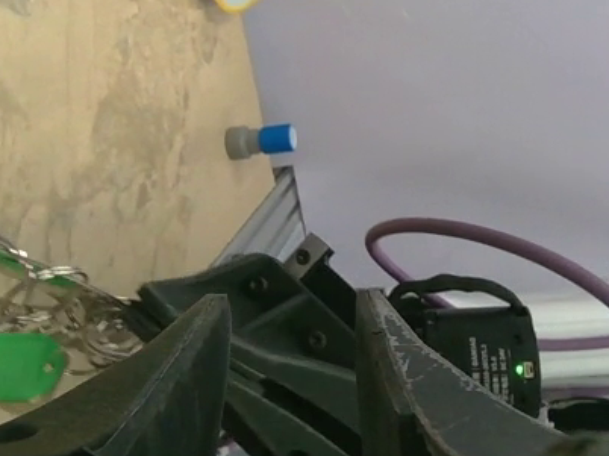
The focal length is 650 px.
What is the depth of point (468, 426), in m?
0.073
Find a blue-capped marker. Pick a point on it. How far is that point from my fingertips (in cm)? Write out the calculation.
Where the fingertips would meet: at (293, 304), depth ~ 14.8 cm
Blue-capped marker: at (271, 141), depth ~ 62.3 cm
Ahead = object depth - fingertip depth = 62.3 - 14.8 = 47.5 cm
Right of the fingertips ~ -4.6 cm
Down from the fingertips ~ -7.5 cm
Distance = sqrt(ahead**2 + right**2 + down**2) = sqrt(47.5**2 + (-4.6)**2 + (-7.5)**2) = 48.3 cm
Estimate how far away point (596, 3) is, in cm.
63.7
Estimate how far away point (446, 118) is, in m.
0.719
